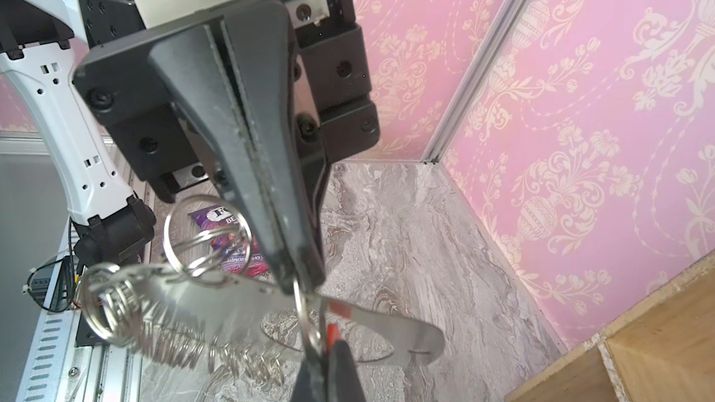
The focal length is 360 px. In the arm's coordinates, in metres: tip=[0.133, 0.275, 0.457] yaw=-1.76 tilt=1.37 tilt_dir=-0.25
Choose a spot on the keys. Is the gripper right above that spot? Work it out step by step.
Keys: pixel (331, 334)
Where the gripper would land: below the picture
Gap right in the picture: about 0.001 m
Gap up in the picture: about 0.005 m
Picture right, in the arm's axes = (cos(yaw), sin(yaw)) = (cos(-1.76), sin(-1.76)) = (-0.188, -0.982)
Picture up, in the arm's axes = (-sin(yaw), cos(yaw)) = (0.982, -0.188)
Move = gap right * picture right + gap up * picture up = 0.001 * (-0.188, -0.982) + 0.005 * (0.982, -0.188) = (0.005, -0.002) m
New position = tip + move = (0.133, 0.275) + (0.005, -0.002) = (0.138, 0.273) m
Length of the move = sqrt(0.005^2 + (-0.002)^2) = 0.005 m
Lined up (within 0.02 m)? 0.005 < 0.02, so yes
